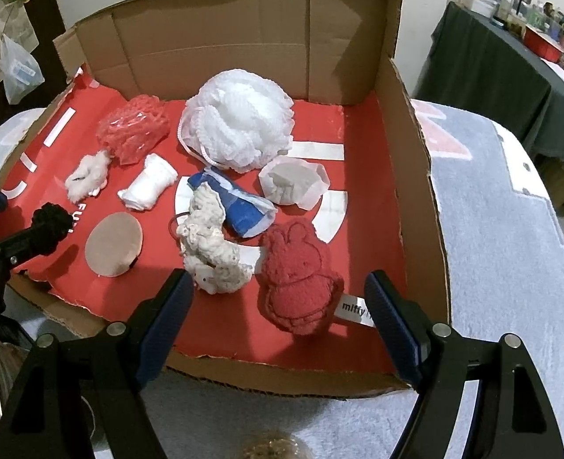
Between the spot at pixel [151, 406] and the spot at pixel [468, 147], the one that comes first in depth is the spot at pixel [151, 406].
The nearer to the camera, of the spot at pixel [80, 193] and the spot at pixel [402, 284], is the spot at pixel [402, 284].
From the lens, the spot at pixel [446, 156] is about 22.9 centimetres away.
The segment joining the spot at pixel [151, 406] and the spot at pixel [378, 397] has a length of 14.0 centimetres.
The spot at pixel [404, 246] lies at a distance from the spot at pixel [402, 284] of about 2.3 centimetres.
